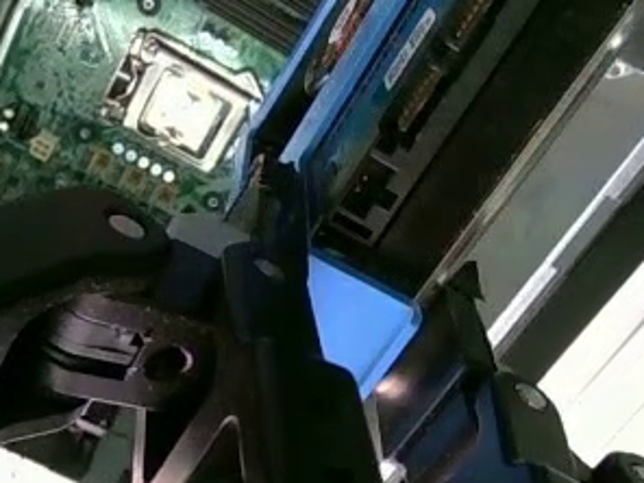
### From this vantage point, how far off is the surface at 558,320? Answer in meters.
0.312 metres.

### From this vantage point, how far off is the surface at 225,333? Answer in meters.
0.105 metres.

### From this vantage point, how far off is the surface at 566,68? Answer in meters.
0.134 metres.

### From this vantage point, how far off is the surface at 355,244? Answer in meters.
0.145 metres.

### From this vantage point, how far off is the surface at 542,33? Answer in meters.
0.133 metres.

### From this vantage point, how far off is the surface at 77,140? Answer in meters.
0.444 metres.

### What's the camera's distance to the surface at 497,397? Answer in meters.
0.121 metres.

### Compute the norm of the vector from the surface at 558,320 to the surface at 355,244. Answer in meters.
0.187 metres.

